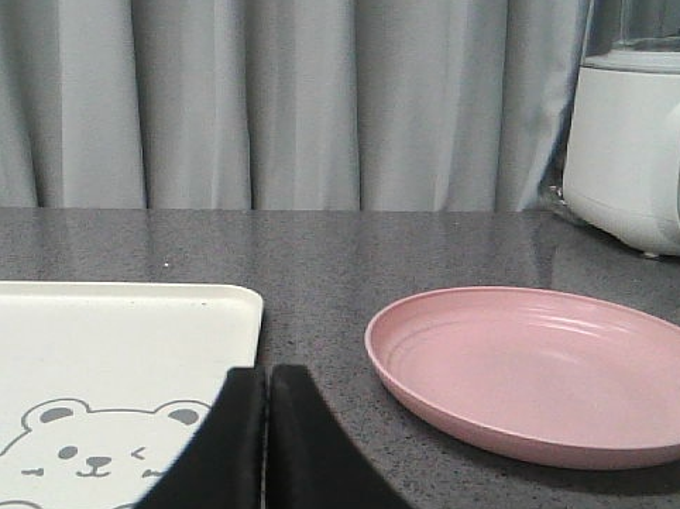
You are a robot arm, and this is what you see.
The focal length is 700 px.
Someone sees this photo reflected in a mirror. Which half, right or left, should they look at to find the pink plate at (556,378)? Left
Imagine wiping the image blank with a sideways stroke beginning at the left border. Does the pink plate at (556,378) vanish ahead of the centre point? No
